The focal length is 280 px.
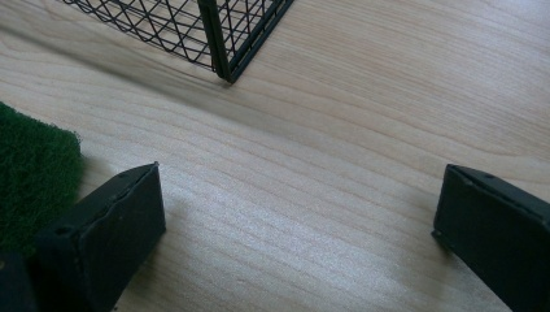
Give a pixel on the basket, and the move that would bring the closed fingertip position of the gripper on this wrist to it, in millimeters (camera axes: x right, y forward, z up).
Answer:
(221, 39), offset (-28, -12, 50)

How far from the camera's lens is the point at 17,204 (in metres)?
0.074

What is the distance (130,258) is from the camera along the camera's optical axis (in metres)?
0.070

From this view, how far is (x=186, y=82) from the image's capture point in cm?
12.5

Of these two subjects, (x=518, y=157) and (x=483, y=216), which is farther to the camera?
(x=518, y=157)

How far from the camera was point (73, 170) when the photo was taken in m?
0.096

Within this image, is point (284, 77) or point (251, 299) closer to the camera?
point (251, 299)

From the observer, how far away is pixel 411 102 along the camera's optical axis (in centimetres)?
12.0

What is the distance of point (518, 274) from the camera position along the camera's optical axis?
63mm

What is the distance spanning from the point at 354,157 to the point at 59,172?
0.333ft

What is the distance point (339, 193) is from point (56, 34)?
0.511 ft

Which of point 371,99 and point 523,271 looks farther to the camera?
point 371,99

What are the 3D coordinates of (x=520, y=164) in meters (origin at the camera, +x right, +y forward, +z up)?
(0.094, 0.107, -0.003)

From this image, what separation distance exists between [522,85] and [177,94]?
5.97 inches

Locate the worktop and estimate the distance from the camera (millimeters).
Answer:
[311,169], 106 millimeters

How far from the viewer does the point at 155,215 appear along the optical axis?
3.13 inches

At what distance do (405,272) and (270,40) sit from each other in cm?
11.3

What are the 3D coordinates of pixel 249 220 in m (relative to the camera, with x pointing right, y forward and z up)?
(-0.008, 0.098, -0.022)

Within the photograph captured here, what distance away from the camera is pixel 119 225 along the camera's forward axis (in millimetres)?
65
